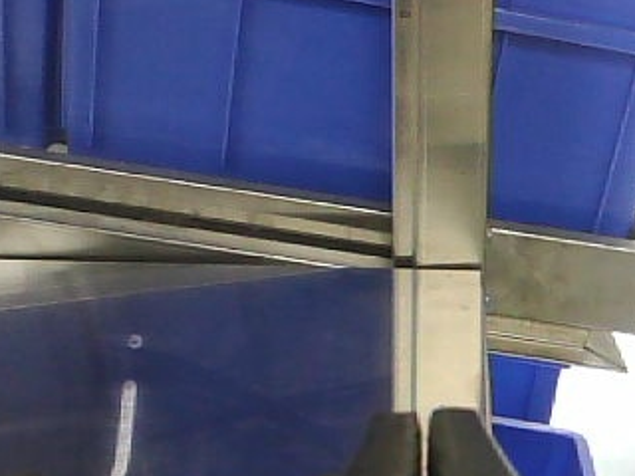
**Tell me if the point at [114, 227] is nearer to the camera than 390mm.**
no

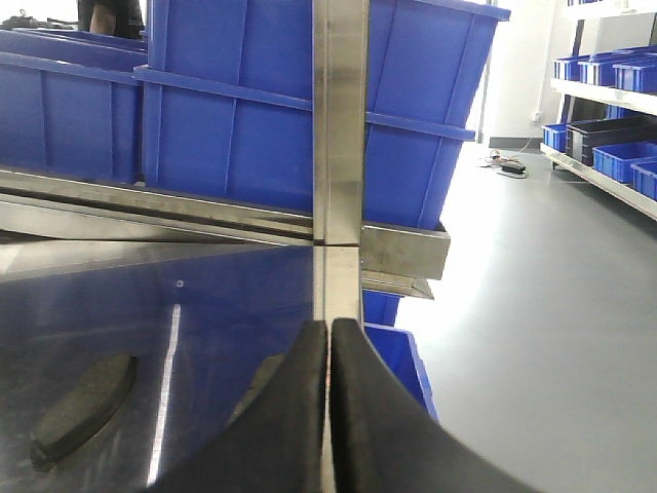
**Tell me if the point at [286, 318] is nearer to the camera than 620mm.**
yes

